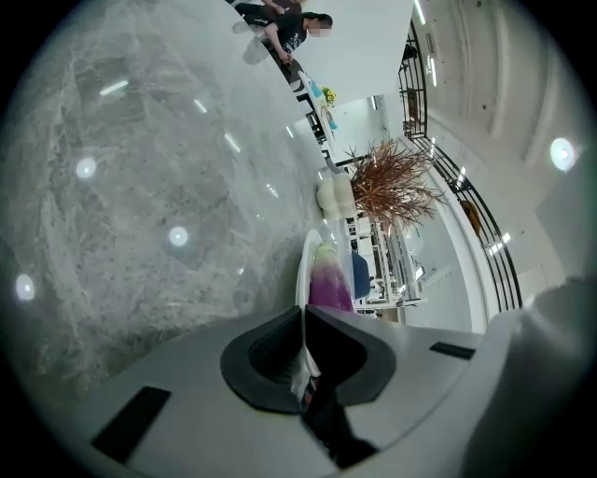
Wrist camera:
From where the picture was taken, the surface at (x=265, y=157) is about 16 cm away.
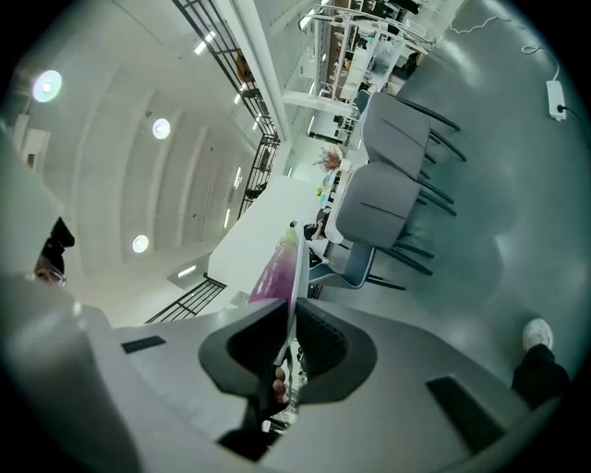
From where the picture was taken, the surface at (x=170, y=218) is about 497 cm away.
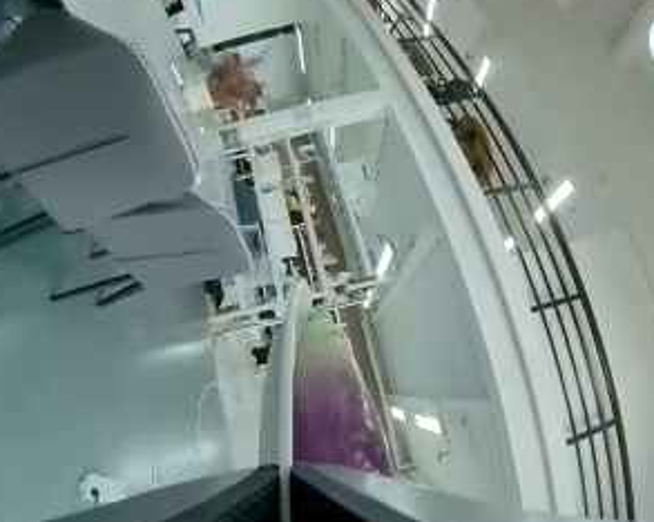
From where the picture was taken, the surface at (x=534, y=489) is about 261 cm away.
